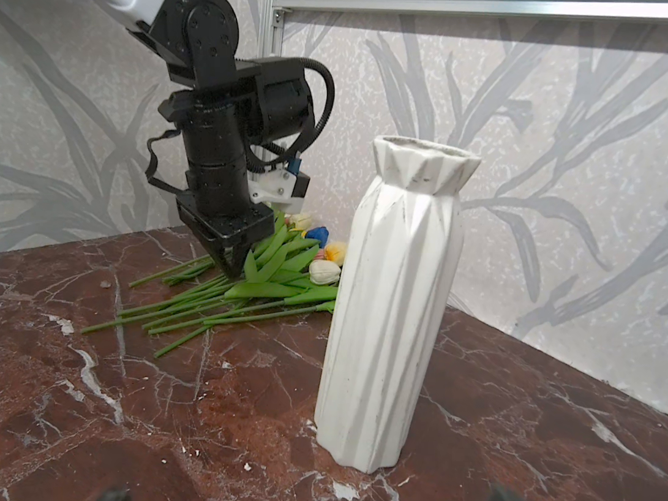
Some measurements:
Relative to the vase at (392, 314), the surface at (245, 109) is further back by 9.8 cm.
From the camera's viewpoint, the farther of the surface at (43, 48) and the surface at (449, 481) is the surface at (43, 48).
The distance from the camera to the surface at (551, 33) comes out to 55.6 cm.
The camera sees the surface at (529, 345) at a depth of 62.0 cm.
The surface at (511, 363) has a depth from the camera of 52.7 cm.
From the viewpoint of this photo, the surface at (106, 482) is 28.2 cm away.
The surface at (511, 363) and the vase at (392, 314) sit about 30.9 cm from each other.
The vector from the surface at (43, 48) to the surface at (529, 345) has a length of 81.8 cm.
